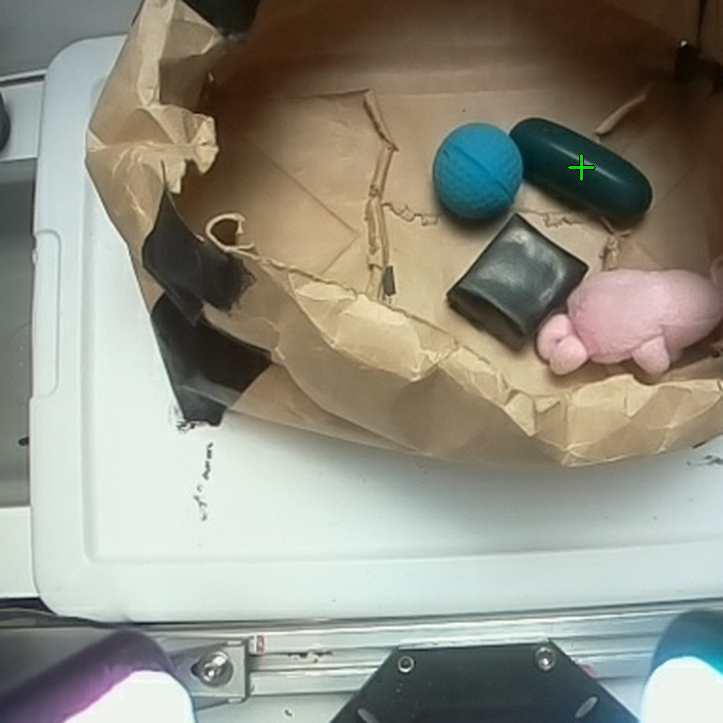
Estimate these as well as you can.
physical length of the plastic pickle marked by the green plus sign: 70 millimeters
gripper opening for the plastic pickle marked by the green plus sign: 30 millimeters
